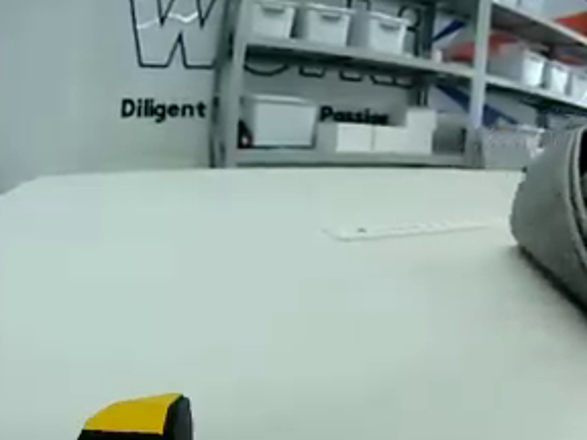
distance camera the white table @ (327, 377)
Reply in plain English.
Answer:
18.4 centimeters from the camera.
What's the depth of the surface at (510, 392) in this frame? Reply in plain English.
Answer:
Its depth is about 15.9 centimeters.
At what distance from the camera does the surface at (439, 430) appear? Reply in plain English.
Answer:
Roughly 14.2 centimeters.
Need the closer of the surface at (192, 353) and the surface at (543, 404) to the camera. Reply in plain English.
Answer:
the surface at (543, 404)
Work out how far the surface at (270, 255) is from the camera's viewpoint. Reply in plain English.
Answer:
36.5 centimeters or so.
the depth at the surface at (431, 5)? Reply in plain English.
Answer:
I'd estimate 284.8 centimeters.
